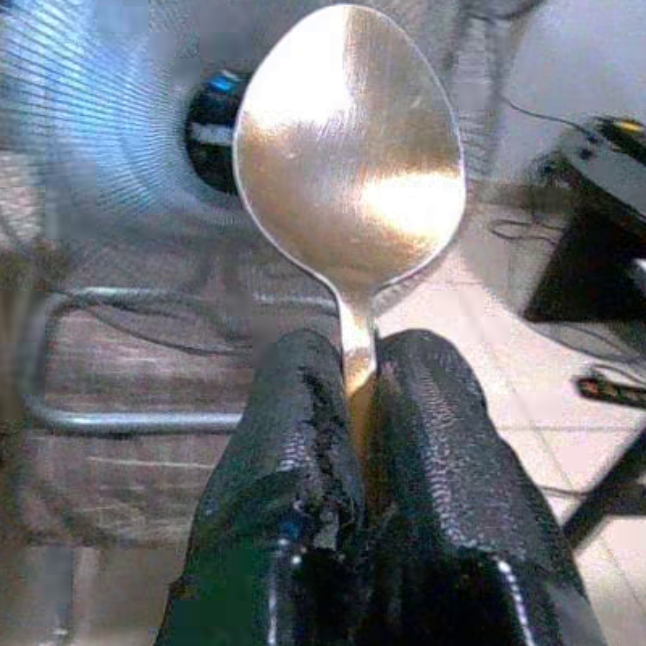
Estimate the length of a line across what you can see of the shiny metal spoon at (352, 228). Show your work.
Real size ≈ 3.7 cm
Edge pixels: (289, 258), (462, 178)
Apparent size = √((462 - 289)² + (258 - 178)²) = 191 px
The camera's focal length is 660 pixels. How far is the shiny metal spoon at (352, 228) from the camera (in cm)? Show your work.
Distance = focal length · real size / apparent size = 660 · 3.7 / 191 = 12.8 cm
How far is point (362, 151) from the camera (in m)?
0.120
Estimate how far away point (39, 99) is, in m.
0.477
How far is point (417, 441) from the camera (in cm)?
6.9
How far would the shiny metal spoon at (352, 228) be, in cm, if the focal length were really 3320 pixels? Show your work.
Distance = focal length · real size / apparent size = 3320 · 3.7 / 191 = 64.3 cm
